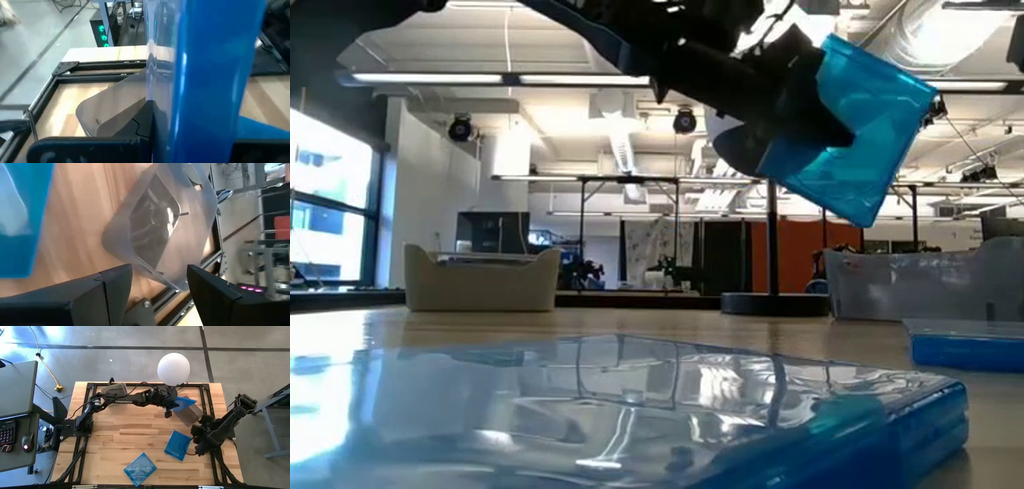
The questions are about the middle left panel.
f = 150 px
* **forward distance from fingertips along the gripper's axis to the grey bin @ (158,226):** 7.3 inches
